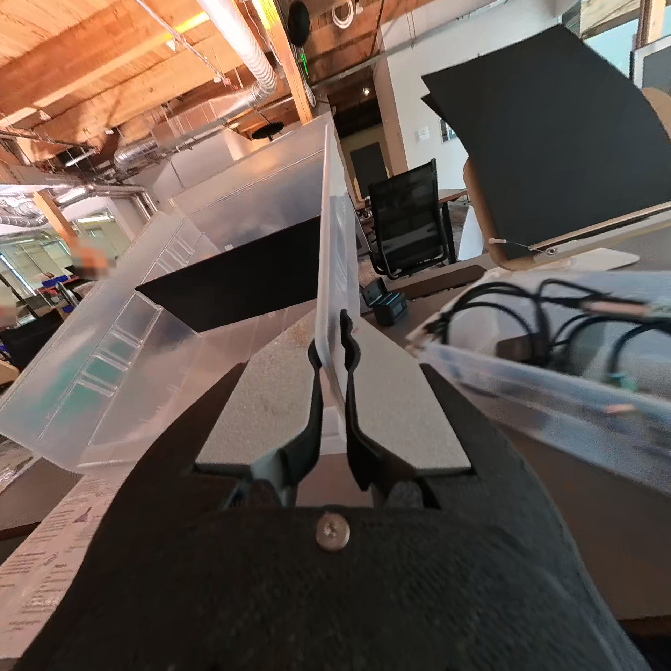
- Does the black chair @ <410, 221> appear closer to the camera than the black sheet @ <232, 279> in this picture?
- no
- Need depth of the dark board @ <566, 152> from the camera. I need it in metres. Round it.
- 0.48 metres.
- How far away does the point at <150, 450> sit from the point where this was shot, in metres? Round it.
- 0.07 metres from the camera.
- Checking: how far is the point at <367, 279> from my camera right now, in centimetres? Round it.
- It's about 253 centimetres away.
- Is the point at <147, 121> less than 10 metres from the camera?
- yes
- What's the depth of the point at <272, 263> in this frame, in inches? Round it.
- It's 9 inches away.
